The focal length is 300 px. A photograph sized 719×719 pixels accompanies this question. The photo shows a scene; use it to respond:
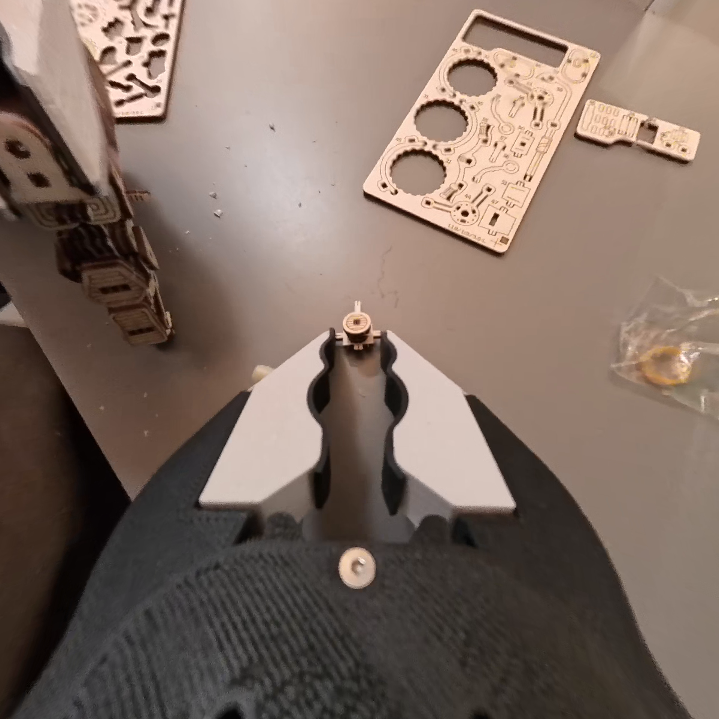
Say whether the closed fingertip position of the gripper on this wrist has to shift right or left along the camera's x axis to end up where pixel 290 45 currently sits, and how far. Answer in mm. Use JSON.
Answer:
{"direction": "left", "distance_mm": 48}

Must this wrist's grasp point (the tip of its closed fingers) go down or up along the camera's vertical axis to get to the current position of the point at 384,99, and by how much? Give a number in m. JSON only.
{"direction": "up", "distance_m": 0.155}

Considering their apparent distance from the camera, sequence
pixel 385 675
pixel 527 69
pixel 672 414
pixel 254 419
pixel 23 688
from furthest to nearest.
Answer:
pixel 527 69 > pixel 672 414 > pixel 23 688 > pixel 254 419 > pixel 385 675

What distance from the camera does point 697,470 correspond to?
0.462ft

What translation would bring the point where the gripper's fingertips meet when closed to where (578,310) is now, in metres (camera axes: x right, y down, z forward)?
(0.117, -0.012, 0.008)

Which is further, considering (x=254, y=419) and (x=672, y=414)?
(x=672, y=414)

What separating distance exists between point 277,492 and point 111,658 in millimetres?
31

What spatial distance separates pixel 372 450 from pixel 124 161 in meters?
0.23

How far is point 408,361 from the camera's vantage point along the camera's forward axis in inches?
4.28

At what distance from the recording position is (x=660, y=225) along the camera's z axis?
171 mm

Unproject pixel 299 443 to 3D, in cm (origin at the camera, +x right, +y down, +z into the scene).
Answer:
(-1.5, 2.1, 7.7)

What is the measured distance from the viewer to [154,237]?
17.6 centimetres

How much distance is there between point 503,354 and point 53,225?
18.6 centimetres

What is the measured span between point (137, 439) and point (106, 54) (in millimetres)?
266

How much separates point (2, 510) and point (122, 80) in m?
0.26

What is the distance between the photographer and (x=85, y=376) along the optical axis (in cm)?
15.7

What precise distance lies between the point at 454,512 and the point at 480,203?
17.3cm

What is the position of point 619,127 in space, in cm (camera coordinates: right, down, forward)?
(15.8, -14.2, 18.4)

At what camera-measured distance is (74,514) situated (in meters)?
0.14

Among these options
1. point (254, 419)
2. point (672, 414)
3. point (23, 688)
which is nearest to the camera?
point (254, 419)

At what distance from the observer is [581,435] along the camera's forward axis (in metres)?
0.15

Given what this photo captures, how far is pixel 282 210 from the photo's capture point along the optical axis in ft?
0.59

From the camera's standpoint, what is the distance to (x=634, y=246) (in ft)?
0.55

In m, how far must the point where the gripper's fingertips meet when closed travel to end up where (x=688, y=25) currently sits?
0.31

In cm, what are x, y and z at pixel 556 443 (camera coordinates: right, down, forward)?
(9.5, 4.1, 14.5)

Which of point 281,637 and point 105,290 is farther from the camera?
point 105,290

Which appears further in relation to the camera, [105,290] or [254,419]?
[105,290]
